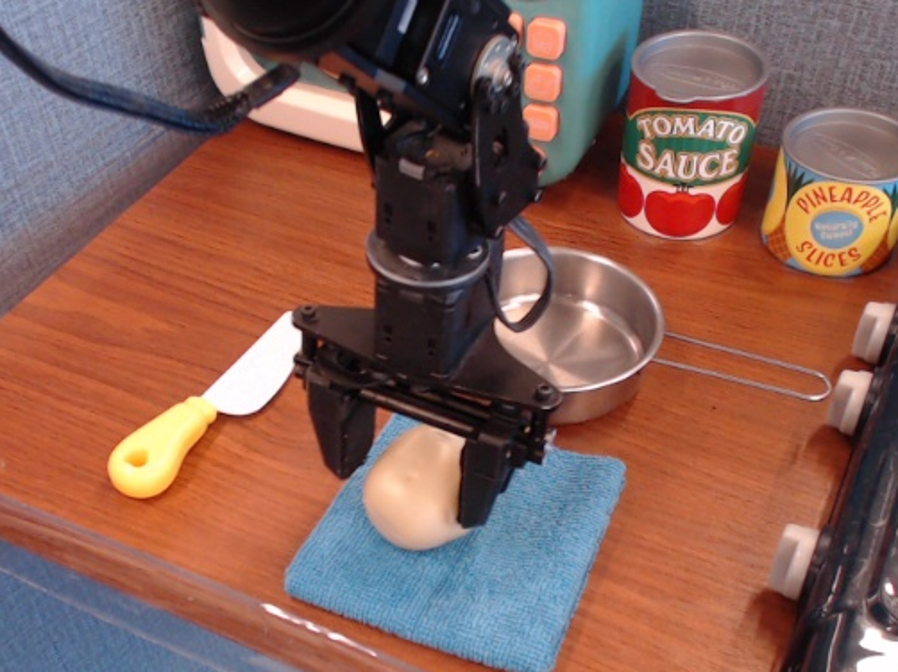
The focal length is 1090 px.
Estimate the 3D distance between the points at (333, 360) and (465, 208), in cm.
9.1
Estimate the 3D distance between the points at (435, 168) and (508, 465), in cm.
10.9
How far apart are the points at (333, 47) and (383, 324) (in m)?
0.141
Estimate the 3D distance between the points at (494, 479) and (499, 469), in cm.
0.6
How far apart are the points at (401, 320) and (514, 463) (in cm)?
6.4
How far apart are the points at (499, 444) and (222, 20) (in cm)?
17.6
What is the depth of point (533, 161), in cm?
34.0
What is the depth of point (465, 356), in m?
0.376
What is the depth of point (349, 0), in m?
0.224
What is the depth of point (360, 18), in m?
0.228
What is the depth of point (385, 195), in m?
0.331
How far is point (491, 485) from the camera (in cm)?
38.5
